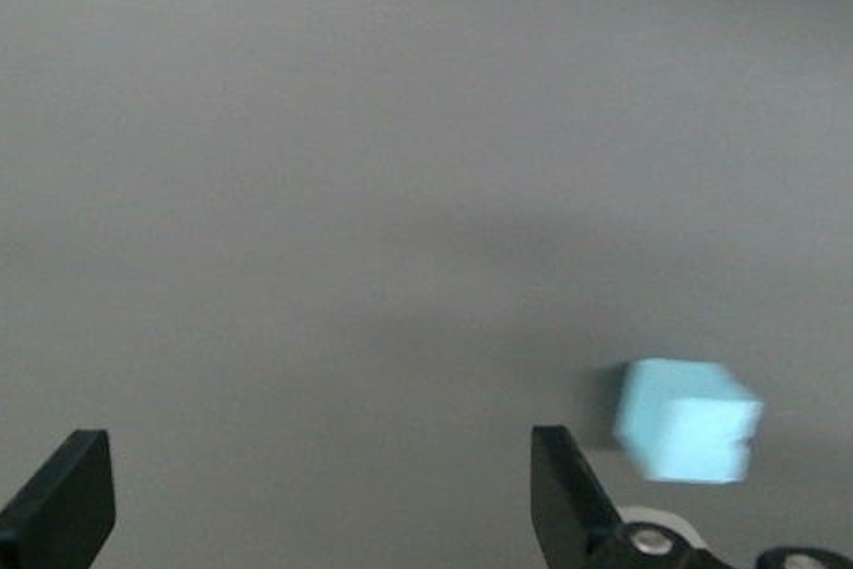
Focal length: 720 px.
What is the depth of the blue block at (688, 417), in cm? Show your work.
Real size ≈ 8.4 cm
Opposite edges: (683, 481), (693, 362)
Size in pixels = √((693 − 683)² + (481 − 362)²) = 119 px
Depth = focal length × real size ÷ size in pixels = 720 × 8.4 ÷ 119 = 50.8 cm
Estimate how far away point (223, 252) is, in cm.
50.2
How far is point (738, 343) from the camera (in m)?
0.529
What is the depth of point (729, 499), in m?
0.561
